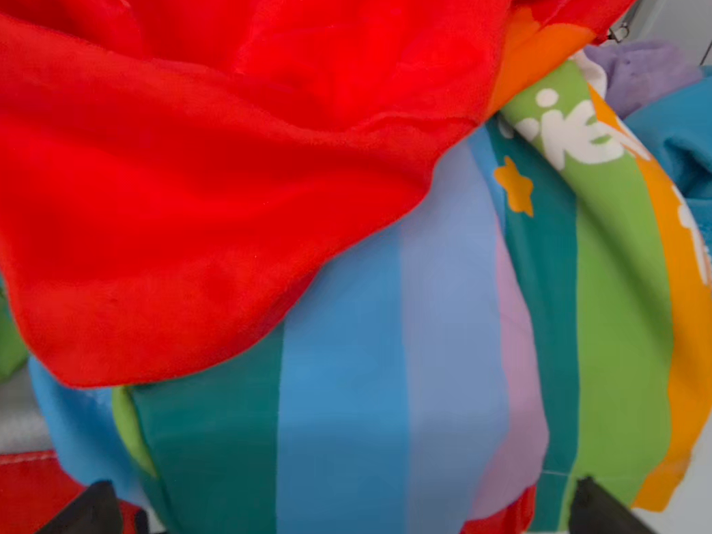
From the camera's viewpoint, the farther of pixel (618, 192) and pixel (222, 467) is pixel (618, 192).
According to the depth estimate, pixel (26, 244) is 0.088m from the camera.
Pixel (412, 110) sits 0.103m from the camera.
